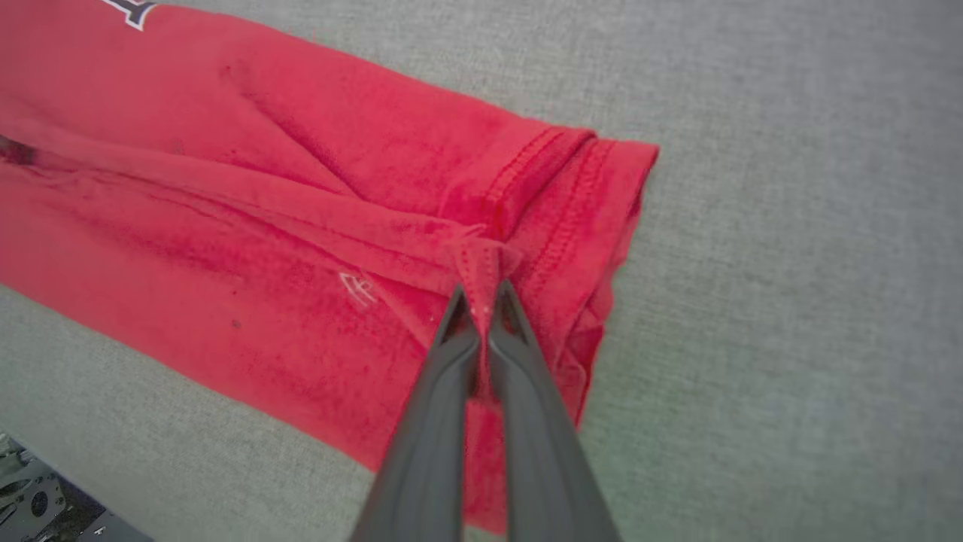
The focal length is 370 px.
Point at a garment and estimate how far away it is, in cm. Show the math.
Pixel: (262, 194)
Edge pixels: (233, 397), (339, 52)
Apparent span = sqrt((339 - 233)^2 + (397 - 52)^2) = 361 px
Real span ≈ 14.2 cm
Depth = focal length * real span / apparent span = 370 * 14.2 / 361 = 14.6 cm
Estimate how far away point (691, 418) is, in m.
0.11
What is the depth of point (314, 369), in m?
0.13
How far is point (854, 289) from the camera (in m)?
0.11
